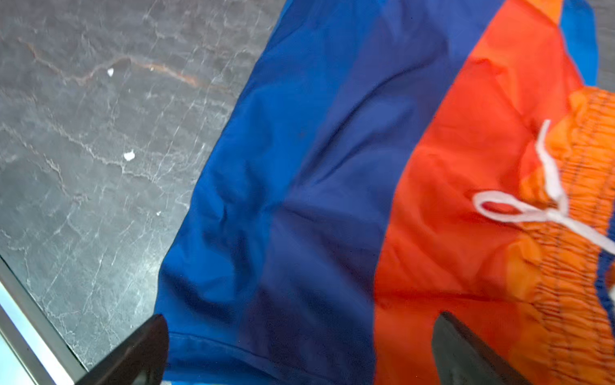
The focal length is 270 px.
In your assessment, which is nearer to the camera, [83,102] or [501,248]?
[501,248]

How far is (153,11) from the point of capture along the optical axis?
0.24 meters

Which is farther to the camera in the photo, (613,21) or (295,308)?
(613,21)

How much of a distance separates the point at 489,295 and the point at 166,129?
0.24 m

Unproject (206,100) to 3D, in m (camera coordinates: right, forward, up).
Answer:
(-0.084, 0.217, 0.071)

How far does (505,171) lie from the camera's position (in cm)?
15.6

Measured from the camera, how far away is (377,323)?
141mm

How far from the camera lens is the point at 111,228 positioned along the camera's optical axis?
0.652ft

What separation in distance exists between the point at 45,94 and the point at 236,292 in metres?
0.24

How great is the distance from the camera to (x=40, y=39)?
0.24 metres

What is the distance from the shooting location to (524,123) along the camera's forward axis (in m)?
0.16

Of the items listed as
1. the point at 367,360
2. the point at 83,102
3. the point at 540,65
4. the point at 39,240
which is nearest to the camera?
the point at 367,360

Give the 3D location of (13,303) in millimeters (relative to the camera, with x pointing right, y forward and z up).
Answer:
(-212, 191, -74)

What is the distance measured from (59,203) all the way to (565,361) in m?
0.32

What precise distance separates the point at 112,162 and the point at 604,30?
395mm

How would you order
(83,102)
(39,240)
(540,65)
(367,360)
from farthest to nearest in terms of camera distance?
(83,102) > (39,240) > (540,65) > (367,360)

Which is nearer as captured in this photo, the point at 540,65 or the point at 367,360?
the point at 367,360

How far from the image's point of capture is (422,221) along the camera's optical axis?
15.8 centimetres

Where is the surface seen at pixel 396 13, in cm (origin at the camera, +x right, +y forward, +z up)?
(5.8, 17.5, 11.0)

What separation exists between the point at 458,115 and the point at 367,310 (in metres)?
0.12

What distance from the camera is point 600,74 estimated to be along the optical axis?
20.6cm

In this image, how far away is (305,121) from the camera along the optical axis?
17.3 centimetres

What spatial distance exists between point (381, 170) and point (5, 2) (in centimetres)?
39.6
